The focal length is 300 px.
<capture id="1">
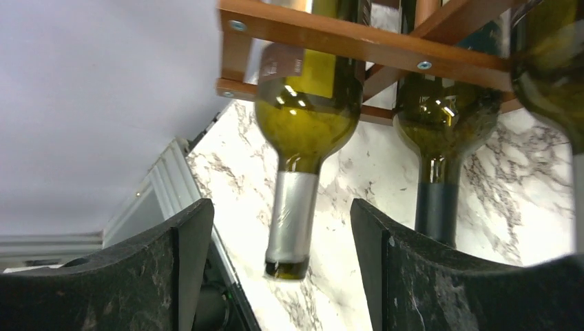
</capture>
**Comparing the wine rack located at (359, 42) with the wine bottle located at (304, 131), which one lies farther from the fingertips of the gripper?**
wine rack

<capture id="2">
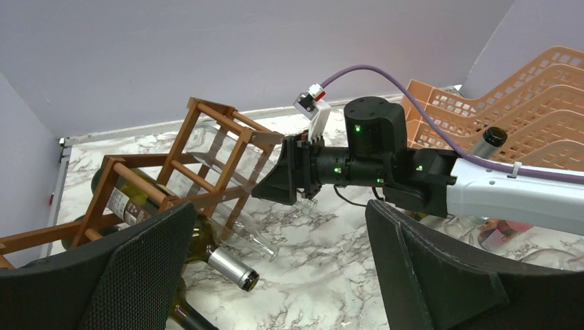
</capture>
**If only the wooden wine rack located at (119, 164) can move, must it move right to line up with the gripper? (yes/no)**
yes

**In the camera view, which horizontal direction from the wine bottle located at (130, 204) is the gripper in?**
right

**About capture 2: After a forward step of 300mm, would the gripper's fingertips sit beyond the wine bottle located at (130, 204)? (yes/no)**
yes

